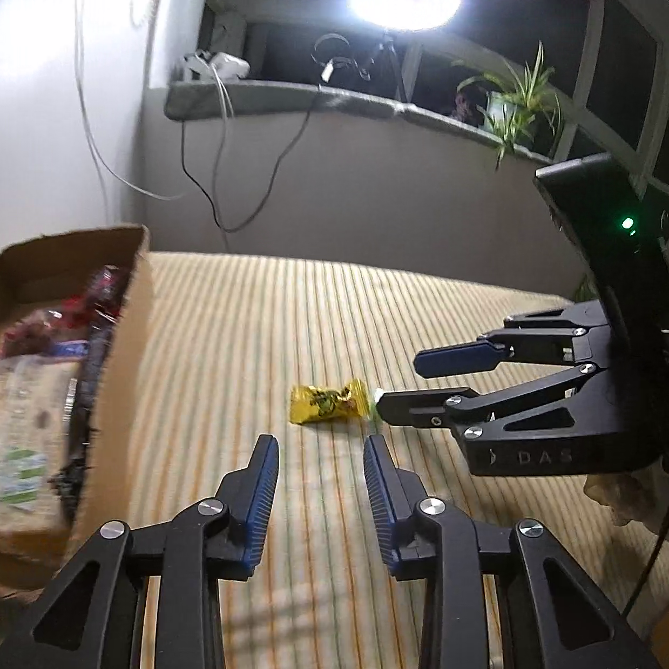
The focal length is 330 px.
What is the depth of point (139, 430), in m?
0.17
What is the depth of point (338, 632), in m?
0.11
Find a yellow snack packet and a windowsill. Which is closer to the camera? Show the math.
Yellow snack packet: at (326, 404), depth: about 19.9 cm
Windowsill: at (328, 102), depth: about 45.0 cm
Compare the depths: 19.9 < 45.0
Closer: yellow snack packet
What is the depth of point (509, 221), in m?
0.63
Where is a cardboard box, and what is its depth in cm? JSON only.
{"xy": [122, 345], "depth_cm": 14.8}
